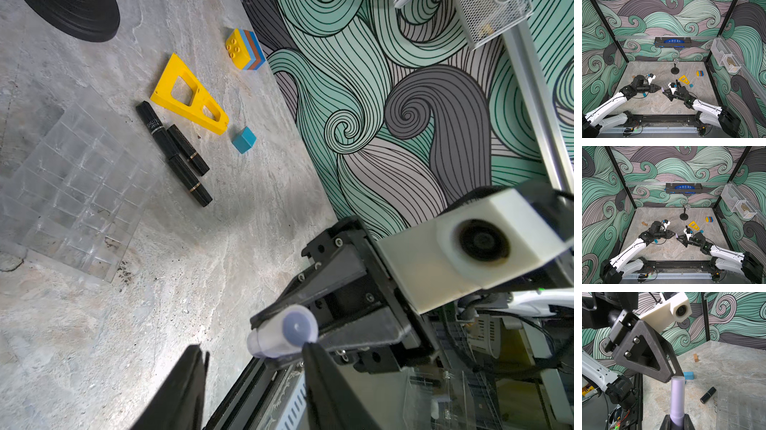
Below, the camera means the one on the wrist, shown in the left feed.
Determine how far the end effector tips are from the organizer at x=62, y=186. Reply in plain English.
The separation between the fingertips and the organizer at x=62, y=186 measures 268 millimeters.

